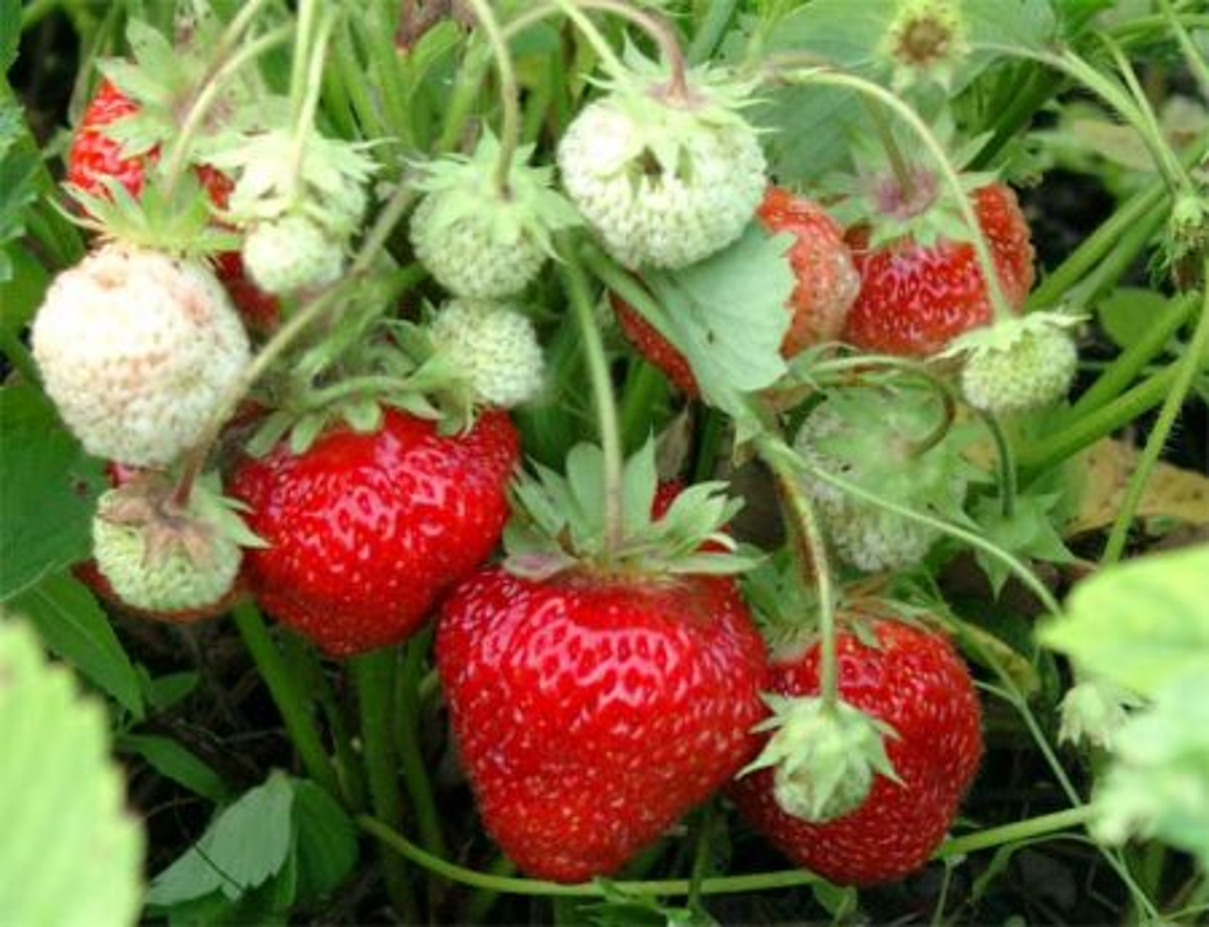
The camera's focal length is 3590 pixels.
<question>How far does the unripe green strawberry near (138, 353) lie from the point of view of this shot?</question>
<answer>14.5 inches or so.</answer>
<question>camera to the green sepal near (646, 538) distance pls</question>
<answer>That's 15.8 inches.</answer>
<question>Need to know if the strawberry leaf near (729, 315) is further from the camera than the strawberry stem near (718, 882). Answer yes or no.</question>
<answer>No.</answer>
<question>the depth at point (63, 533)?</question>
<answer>Close to 16.7 inches.</answer>
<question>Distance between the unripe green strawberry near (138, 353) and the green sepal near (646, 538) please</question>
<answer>Best guess: 2.6 inches.</answer>
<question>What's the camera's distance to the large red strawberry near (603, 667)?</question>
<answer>Approximately 15.7 inches.</answer>
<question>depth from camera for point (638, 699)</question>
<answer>Somewhere near 15.7 inches.</answer>
